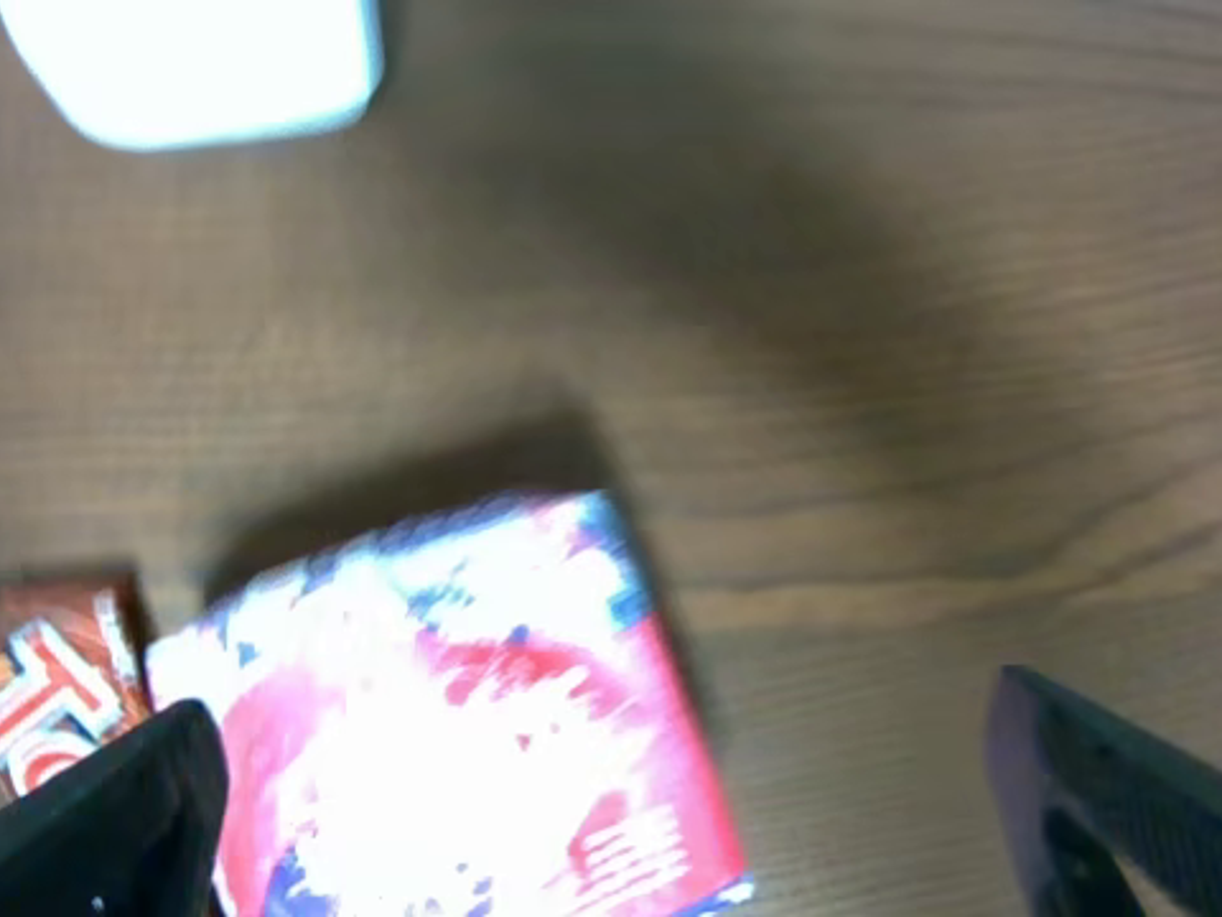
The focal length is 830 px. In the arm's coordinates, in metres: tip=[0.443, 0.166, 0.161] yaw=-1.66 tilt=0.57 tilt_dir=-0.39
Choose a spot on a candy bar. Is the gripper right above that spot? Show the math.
Candy bar: at (34, 658)
Where the gripper would land: (500, 642)
Error right in the image ≈ -0.125 m
Error up in the image ≈ -0.006 m
Image right, in the arm's axes = (cos(yaw), sin(yaw)) = (cos(-1.66), sin(-1.66)) = (-0.089, -0.996)
Image up, in the arm's axes = (-sin(yaw), cos(yaw)) = (0.996, -0.089)
Move = error right * image right + error up * image up = -0.125 * (-0.089, -0.996) + (-0.006) * (0.996, -0.089) = (0.005, 0.125) m
Target = tip + move = (0.443, 0.166) + (0.005, 0.125) = (0.448, 0.291) m
Length of the move = sqrt(0.005^2 + 0.125^2) = 0.125 m
Lined up (within 0.02 m)? 0.125 >= 0.02, so no
